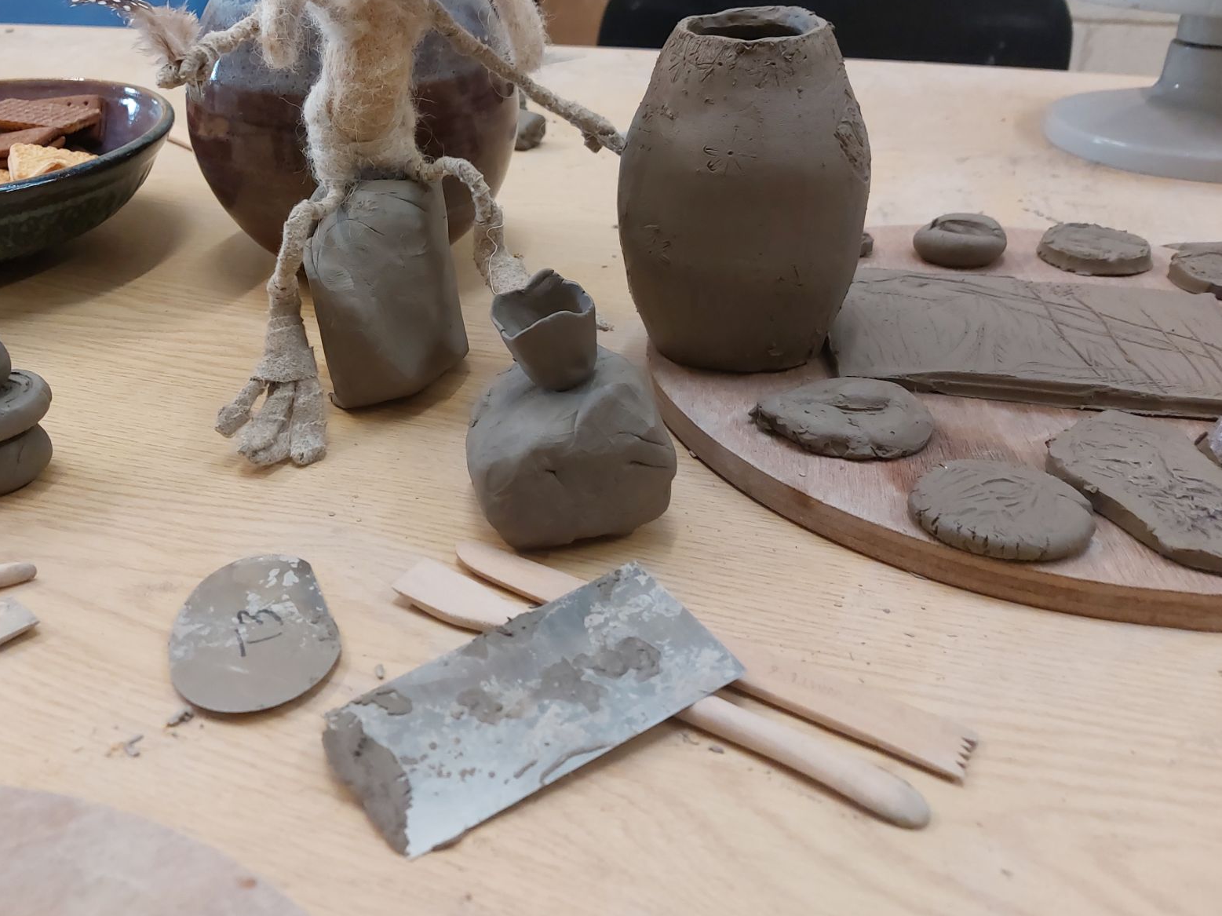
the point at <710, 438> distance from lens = 0.575 meters
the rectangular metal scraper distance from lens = 0.456 meters
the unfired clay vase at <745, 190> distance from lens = 0.569 meters
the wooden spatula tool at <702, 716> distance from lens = 0.455 meters
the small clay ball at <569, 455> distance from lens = 0.509 meters
